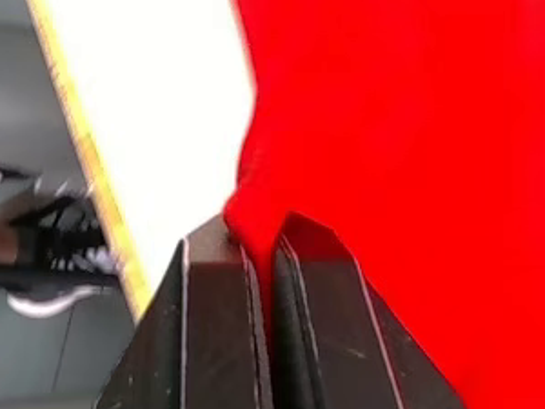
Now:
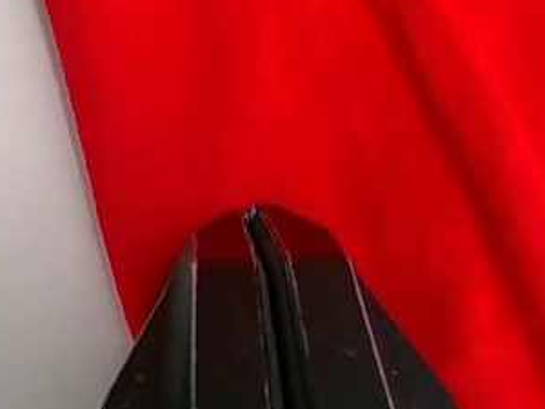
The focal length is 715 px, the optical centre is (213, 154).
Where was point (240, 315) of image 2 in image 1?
on the gripper
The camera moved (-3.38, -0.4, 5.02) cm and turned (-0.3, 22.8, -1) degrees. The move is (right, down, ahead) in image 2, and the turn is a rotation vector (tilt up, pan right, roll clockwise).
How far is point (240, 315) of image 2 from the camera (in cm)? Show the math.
Match in image 1: it moves with the camera, so can't triangulate
Depth by eye ≈ 7.0 cm
